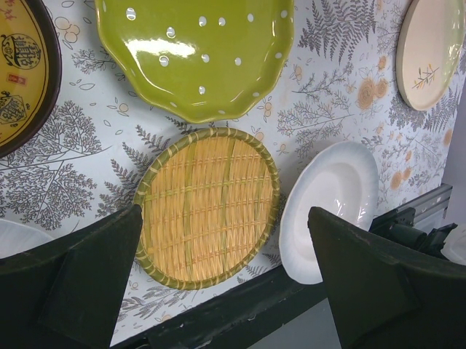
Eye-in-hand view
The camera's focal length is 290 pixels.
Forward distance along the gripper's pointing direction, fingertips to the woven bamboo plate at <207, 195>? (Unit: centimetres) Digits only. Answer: 9.8
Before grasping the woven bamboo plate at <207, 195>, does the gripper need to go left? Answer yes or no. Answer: Yes
